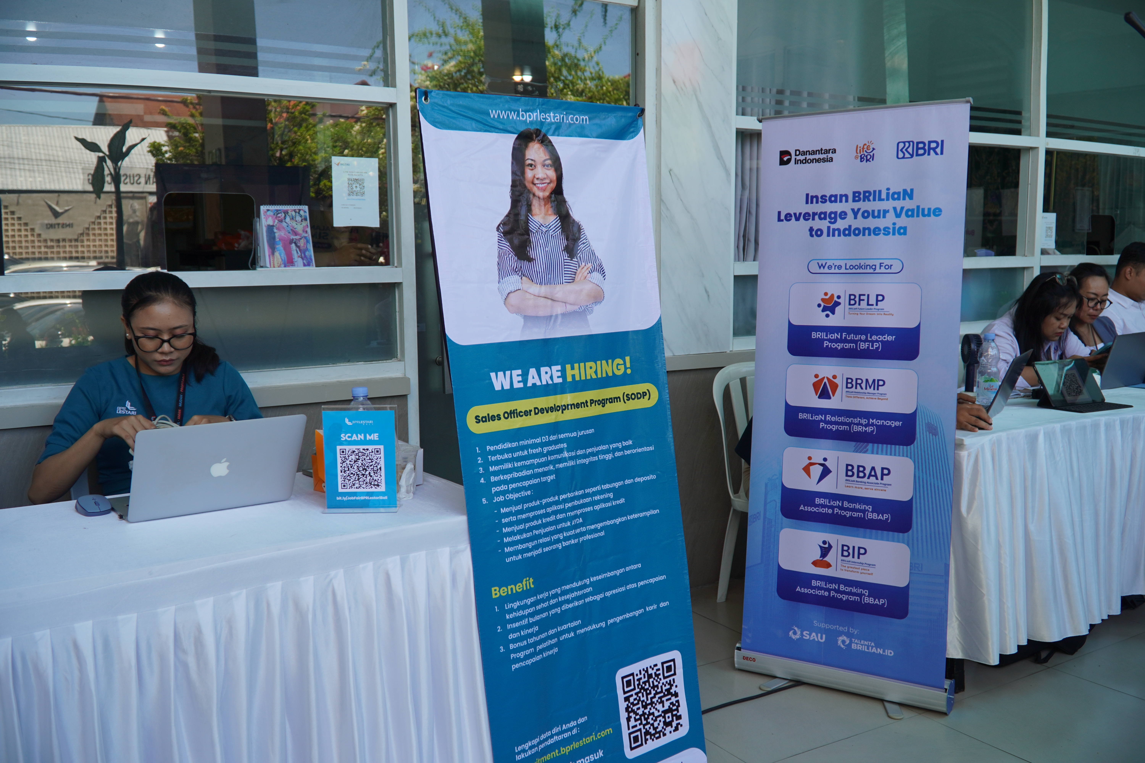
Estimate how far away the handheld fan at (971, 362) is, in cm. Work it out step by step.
Endpoints: (974, 333), (965, 391)
True span ≈ 21.2 cm
Span in pixels = √((974 - 965)² + (391 - 333)²) = 59 px
Focal length ≈ 950 px
Distance = focal length × true span / span in pixels = 950 × 21.2 / 59 = 341.4 cm
